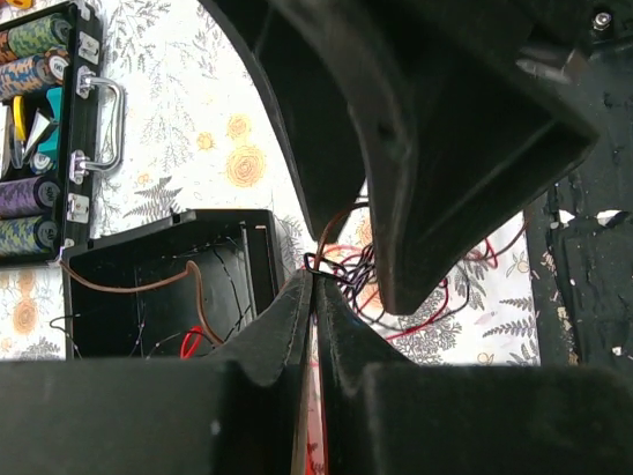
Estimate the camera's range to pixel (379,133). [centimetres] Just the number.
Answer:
9.6
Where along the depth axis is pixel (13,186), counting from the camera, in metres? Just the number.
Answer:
0.474
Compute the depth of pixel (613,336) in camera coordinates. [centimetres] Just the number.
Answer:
30.7
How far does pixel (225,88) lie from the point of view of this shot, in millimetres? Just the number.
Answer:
448
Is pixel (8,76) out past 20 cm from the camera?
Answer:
yes
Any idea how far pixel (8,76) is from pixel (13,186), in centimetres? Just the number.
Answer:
13.5
